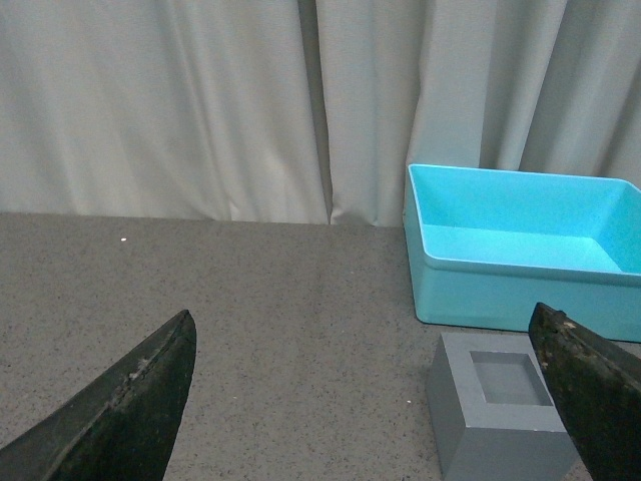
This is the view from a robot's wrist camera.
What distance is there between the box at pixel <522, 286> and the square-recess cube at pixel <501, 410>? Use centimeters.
16.7 centimeters.
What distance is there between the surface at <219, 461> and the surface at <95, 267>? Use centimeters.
34.9 centimeters.
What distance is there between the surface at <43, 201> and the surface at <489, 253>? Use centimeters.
72.1 centimeters.
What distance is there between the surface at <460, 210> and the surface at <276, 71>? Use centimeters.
34.6 centimeters.
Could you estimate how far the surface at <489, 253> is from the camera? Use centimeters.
59.7 centimeters.
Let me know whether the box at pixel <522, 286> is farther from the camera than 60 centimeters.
No.
